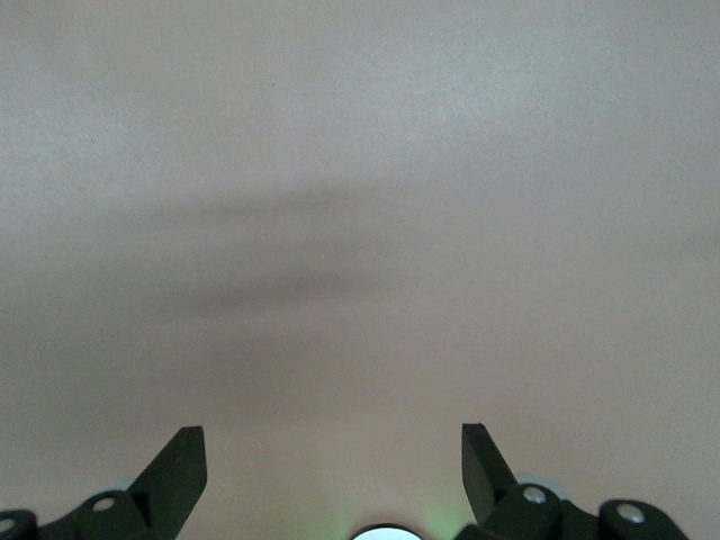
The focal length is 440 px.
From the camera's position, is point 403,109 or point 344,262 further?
point 344,262

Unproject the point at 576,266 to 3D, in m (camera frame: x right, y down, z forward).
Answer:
(0.284, -0.008, 0.575)

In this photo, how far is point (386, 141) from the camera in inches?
21.01

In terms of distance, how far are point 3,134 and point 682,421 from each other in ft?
3.291

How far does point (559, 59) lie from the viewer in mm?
501

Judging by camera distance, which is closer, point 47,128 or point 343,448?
point 47,128

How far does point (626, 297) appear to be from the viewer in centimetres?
58.6

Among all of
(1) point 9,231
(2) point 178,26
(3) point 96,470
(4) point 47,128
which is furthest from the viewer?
(3) point 96,470

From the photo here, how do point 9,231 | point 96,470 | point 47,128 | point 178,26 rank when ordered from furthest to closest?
point 96,470 > point 9,231 > point 47,128 > point 178,26

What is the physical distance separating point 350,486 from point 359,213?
1.427 feet

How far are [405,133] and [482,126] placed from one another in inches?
3.65

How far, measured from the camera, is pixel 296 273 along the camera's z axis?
23.09 inches

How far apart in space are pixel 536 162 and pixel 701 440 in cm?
49.9

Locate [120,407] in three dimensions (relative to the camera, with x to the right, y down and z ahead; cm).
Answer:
(-36.2, 20.4, 64.6)

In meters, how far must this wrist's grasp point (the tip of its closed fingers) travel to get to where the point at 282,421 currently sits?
0.526

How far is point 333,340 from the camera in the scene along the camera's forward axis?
614 mm

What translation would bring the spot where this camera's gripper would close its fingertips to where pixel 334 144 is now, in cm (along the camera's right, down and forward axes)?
(-2.4, -21.7, 37.3)

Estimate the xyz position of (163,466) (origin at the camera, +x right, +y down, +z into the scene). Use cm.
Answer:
(-5.6, 5.5, 12.1)

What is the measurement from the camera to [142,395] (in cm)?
64.0

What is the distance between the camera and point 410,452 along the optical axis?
66.6cm

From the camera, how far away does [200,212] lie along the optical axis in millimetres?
563

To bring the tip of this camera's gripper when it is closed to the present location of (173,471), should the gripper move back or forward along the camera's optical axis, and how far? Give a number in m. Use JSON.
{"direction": "back", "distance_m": 0.039}

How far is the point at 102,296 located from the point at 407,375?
1.447 feet

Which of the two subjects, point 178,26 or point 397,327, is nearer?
point 178,26

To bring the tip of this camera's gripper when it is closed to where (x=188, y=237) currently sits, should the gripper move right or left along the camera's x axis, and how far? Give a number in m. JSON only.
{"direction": "left", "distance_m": 0.220}

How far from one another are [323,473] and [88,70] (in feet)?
2.094

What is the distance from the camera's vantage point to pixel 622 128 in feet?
1.711
